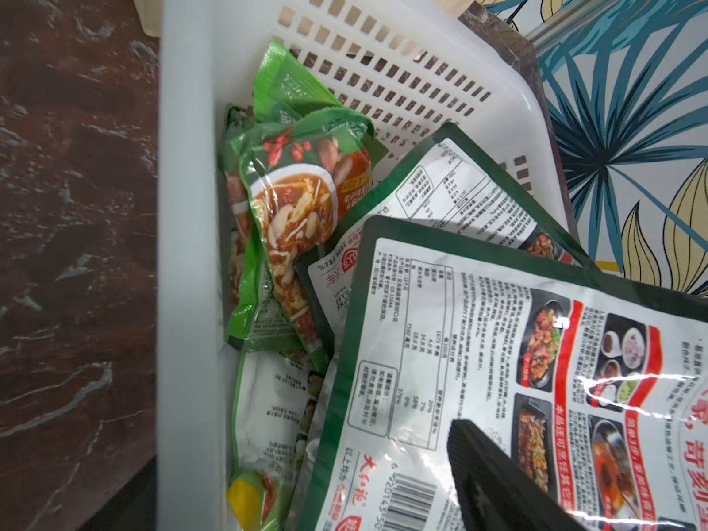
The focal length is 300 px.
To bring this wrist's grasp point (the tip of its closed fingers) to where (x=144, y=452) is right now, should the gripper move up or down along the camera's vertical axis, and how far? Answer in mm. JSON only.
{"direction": "down", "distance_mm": 38}

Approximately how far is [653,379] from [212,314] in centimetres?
21.7

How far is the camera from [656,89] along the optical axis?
0.54 m

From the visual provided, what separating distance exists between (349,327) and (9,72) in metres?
0.20

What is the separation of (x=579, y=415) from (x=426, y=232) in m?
0.11

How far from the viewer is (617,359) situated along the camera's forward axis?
165mm

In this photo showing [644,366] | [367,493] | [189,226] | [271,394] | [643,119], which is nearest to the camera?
[189,226]

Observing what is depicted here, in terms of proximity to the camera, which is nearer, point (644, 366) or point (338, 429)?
point (338, 429)

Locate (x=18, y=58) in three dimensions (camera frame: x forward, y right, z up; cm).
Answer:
(13.2, -16.5, 9.6)

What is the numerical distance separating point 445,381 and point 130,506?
0.12 meters

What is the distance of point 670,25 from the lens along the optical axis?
1.727 ft

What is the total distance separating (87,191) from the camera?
14.1cm

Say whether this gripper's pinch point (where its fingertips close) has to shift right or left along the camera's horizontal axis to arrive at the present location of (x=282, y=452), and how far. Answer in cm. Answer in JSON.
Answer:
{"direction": "left", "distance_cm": 2.5}

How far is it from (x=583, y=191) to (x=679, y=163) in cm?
12.5

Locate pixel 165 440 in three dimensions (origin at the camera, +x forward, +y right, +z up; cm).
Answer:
(6.7, -4.5, -3.9)

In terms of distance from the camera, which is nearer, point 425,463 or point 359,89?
point 425,463

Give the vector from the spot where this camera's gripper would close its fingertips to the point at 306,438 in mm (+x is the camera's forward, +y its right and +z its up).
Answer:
(46, -14, -27)

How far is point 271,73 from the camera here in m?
0.15

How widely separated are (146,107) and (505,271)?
0.22 m

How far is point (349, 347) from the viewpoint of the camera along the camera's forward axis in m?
0.13

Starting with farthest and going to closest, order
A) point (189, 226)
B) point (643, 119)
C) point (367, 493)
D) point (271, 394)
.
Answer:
point (643, 119) → point (271, 394) → point (367, 493) → point (189, 226)

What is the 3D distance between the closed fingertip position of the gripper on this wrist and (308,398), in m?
0.06

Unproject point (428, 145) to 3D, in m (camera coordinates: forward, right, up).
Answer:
(0.186, 0.044, 0.068)

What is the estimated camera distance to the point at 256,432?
137 mm

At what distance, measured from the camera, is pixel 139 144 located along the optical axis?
0.16 meters

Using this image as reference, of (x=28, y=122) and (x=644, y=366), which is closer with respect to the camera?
(x=28, y=122)

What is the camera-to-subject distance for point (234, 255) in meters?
0.14
